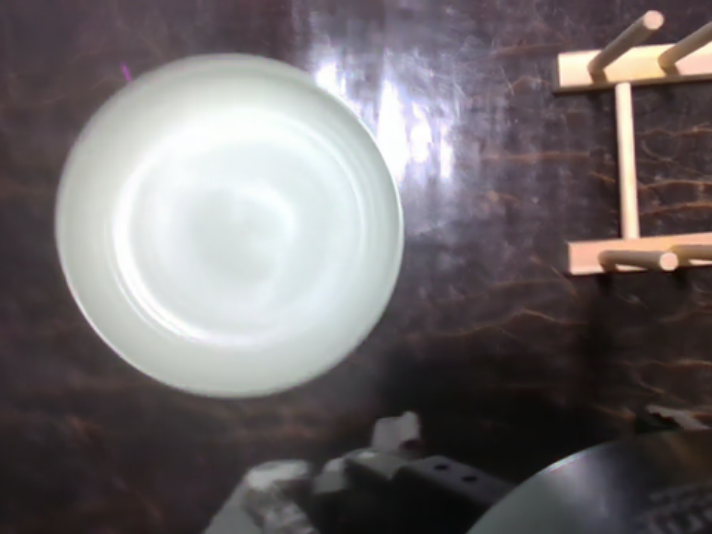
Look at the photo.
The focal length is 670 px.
Input: From the camera's point of view, is point <654, 267> or point <155, 141> farther away?
Output: Point <155, 141>.
Input: Does the camera see point <389, 383> at a greater distance than point <680, 45>? Answer yes or no.
Output: yes
Input: Tell me how far into the scene point <119, 312> sits, measured from the camera. [centimeters] Round it.
Output: 41 cm.
Input: What's the z-distance of point <257, 73> from the camera in centimeters? Round it.
Output: 42 cm.
Input: depth of point <147, 272>
[centimeters] Round it.
Output: Roughly 42 cm.
Input: Quick check: how far is point <257, 73> from point <119, 312> in centimeters? Round it.
Output: Around 17 cm.
